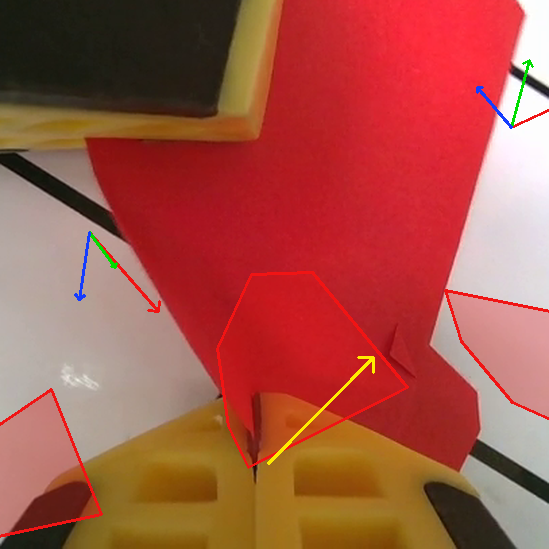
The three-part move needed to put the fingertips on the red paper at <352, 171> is two centimetres to the right, three centimetres up and five centimetres forward.
